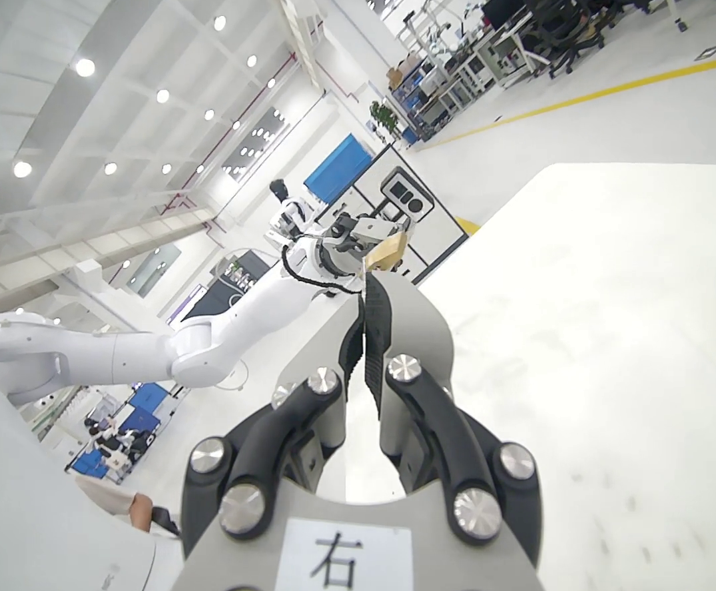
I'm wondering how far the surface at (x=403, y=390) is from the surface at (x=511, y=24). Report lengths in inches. 192.8 in
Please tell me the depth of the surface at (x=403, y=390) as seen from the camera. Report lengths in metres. 0.084 m
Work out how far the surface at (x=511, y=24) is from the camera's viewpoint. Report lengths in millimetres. 3483 mm
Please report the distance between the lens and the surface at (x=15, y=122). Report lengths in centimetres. 267.5 cm
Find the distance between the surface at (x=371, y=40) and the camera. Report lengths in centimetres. 482.6 cm
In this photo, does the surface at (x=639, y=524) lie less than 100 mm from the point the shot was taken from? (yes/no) no
